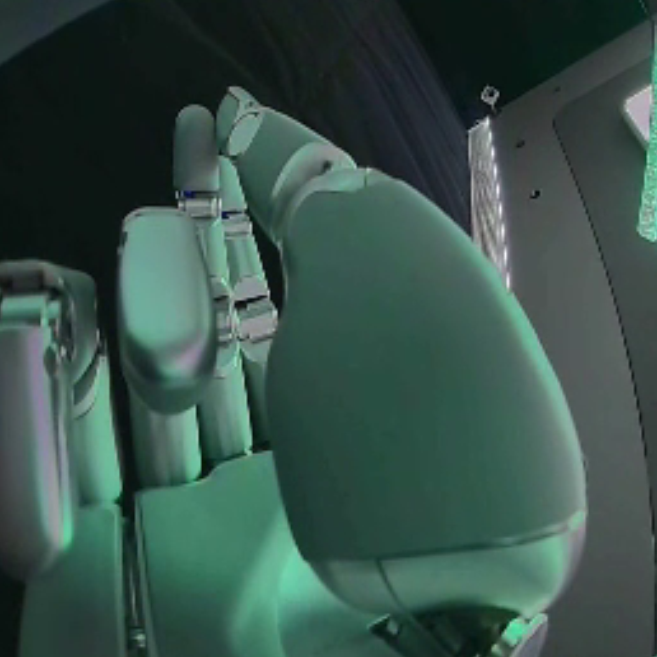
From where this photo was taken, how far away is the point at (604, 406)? 1.078m
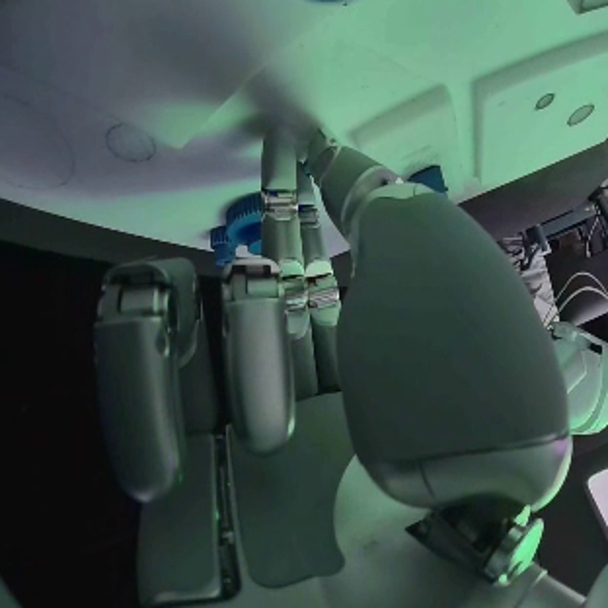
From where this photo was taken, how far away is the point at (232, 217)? 0.165m
